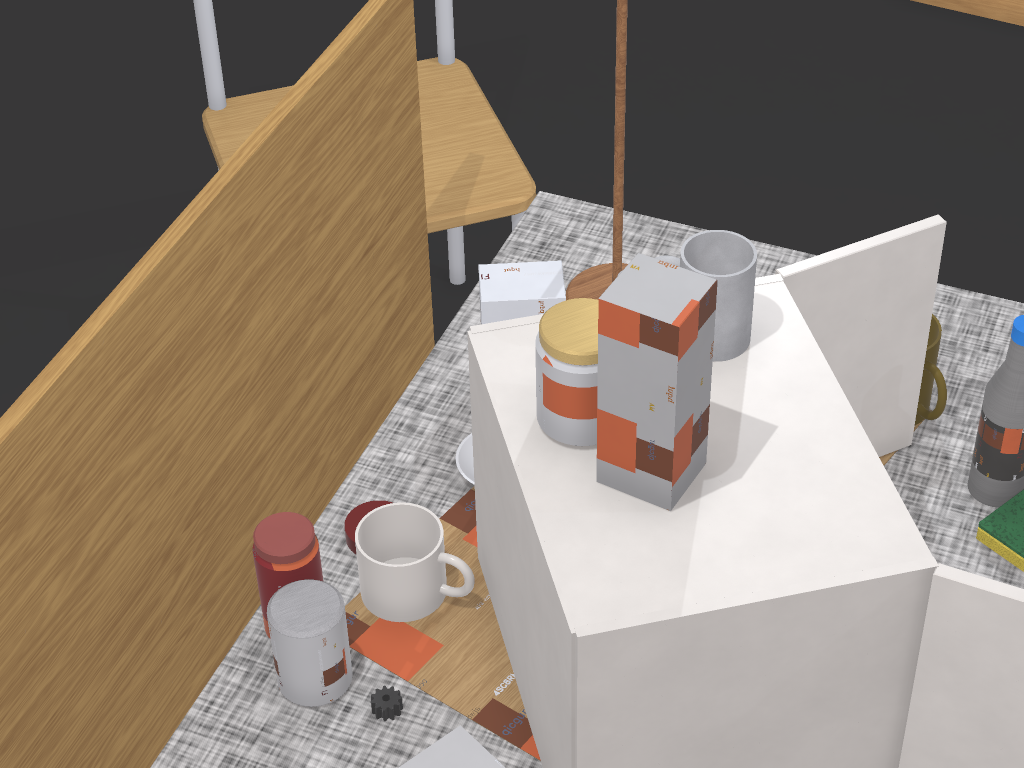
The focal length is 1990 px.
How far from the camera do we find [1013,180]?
3.733 metres

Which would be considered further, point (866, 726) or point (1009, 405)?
point (1009, 405)

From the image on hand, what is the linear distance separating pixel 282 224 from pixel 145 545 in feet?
1.310

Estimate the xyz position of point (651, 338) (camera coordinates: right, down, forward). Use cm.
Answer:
(11.1, -3.6, 157.6)

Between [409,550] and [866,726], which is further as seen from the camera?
[409,550]

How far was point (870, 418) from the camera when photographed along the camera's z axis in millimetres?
2125

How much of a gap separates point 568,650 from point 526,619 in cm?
20.1

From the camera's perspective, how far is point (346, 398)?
2.574m

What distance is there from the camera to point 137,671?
2201 millimetres

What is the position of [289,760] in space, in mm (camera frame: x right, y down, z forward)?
(-212, 358, 1891)

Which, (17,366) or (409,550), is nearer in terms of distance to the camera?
(409,550)

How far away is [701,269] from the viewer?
6.038 feet

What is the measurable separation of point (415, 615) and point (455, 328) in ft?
1.504

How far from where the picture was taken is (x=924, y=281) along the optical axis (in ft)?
6.642

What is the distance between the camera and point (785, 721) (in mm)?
1729

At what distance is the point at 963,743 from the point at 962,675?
87 mm

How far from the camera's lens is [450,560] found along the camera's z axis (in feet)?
6.498
